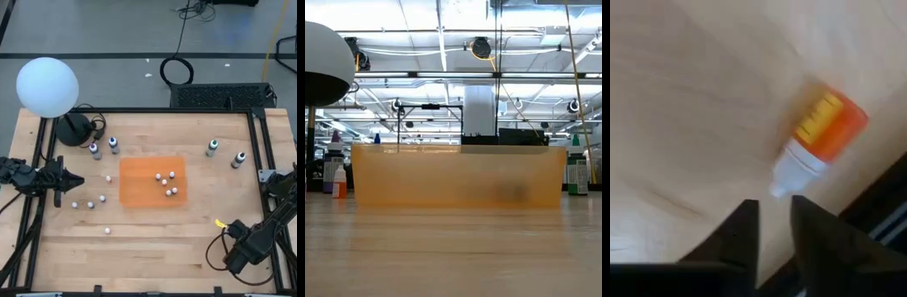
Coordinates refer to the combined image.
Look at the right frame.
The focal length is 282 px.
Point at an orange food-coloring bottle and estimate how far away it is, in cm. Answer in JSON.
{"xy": [821, 137], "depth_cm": 10.7}
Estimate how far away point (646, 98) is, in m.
0.095
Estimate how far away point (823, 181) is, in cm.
13.8
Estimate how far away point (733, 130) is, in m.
0.110
